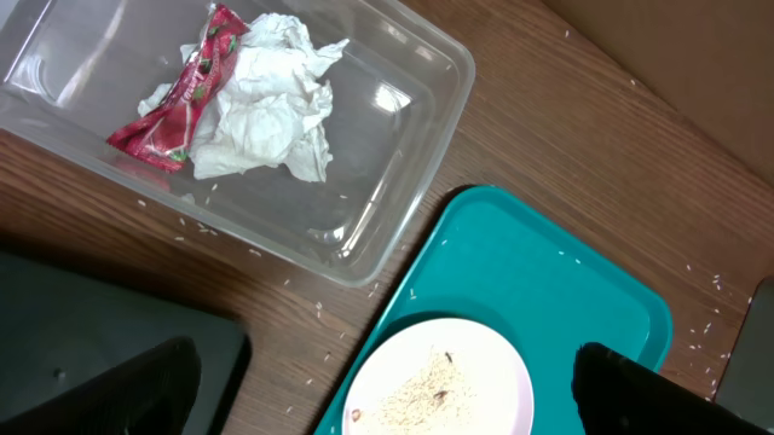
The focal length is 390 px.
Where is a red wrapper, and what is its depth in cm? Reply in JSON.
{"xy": [154, 139], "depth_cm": 29.2}
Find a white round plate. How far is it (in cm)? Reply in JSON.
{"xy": [487, 358], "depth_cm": 38.5}
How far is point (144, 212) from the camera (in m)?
0.323
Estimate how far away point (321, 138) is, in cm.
33.5
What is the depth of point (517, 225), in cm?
39.8
